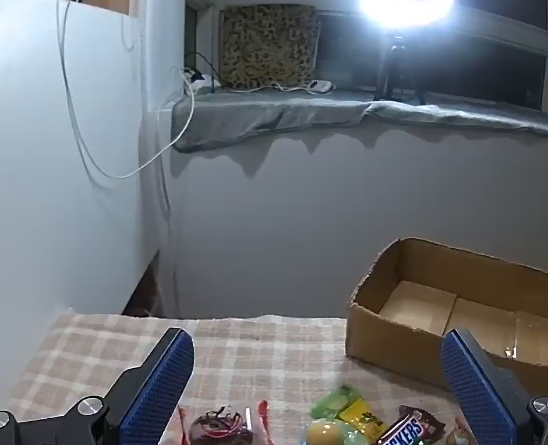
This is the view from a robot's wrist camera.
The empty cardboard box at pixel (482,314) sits 36 cm from the camera.
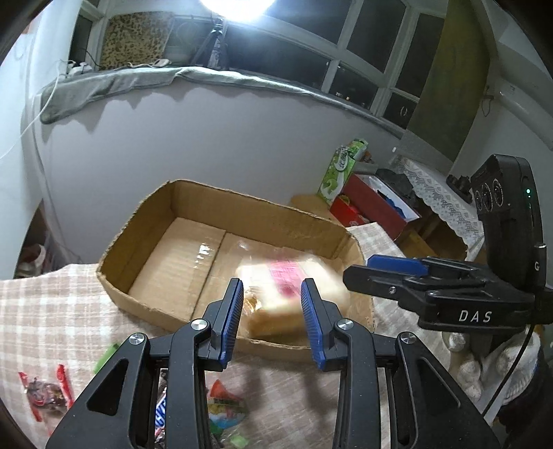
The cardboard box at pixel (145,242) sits 21 cm from the camera.
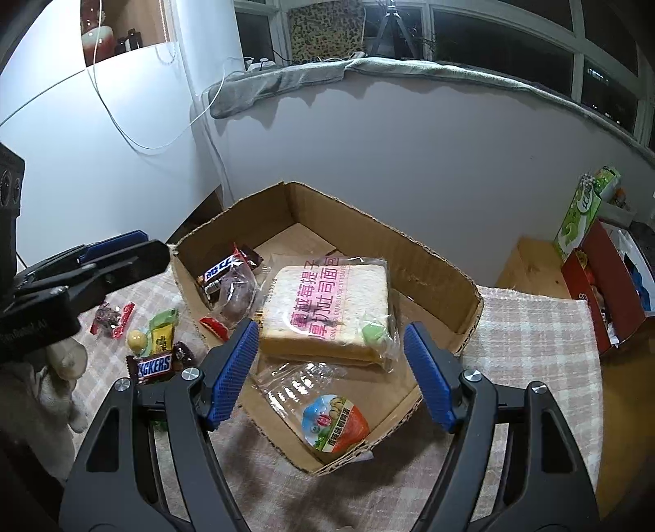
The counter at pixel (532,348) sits 17 cm from the camera.
